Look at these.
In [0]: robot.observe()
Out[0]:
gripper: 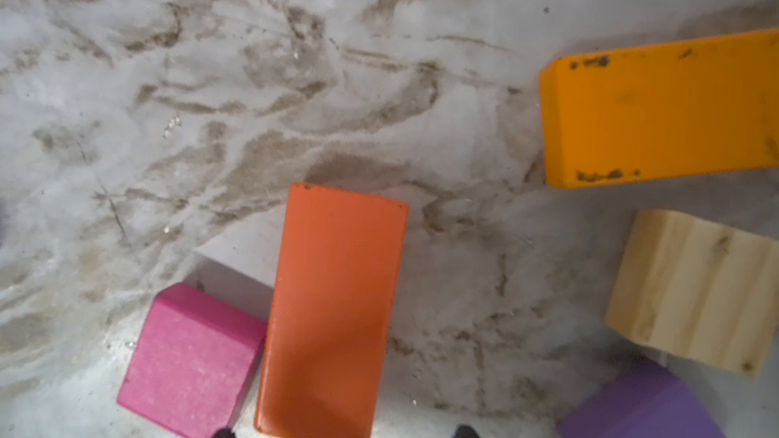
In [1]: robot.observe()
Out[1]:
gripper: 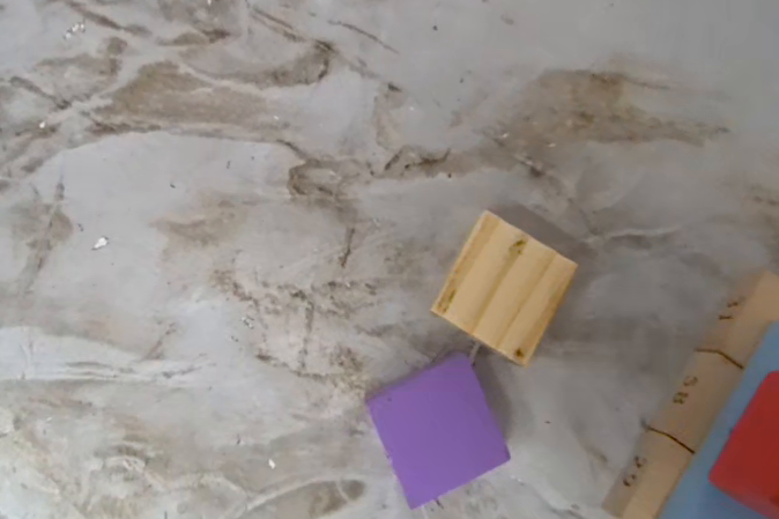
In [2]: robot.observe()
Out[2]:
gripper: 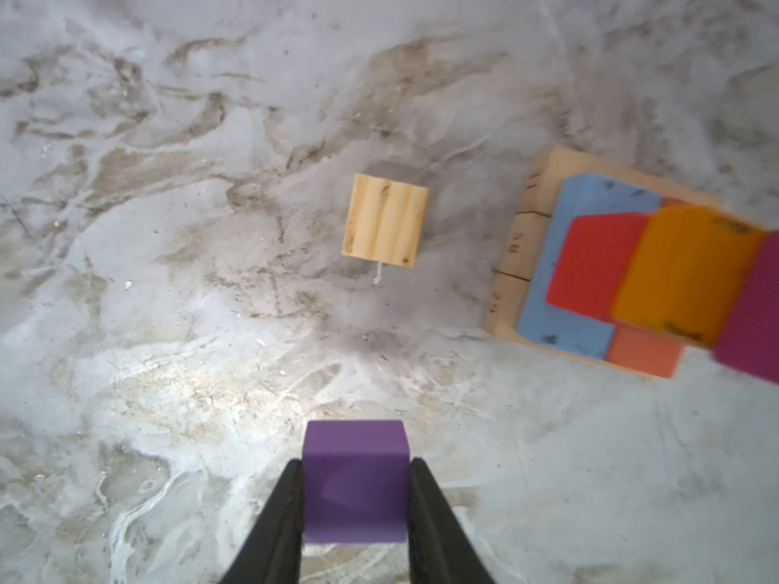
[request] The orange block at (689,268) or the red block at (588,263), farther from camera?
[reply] The red block is more distant.
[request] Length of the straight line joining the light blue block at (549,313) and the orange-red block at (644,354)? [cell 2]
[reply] About 4.0 cm, straight-line.
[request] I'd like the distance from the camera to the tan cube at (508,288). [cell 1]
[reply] It's about 20.9 cm away.
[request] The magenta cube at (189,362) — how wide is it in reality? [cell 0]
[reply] Something like 3.0 cm.
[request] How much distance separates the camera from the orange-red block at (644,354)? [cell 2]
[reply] It's roughly 12.4 cm from the lens.
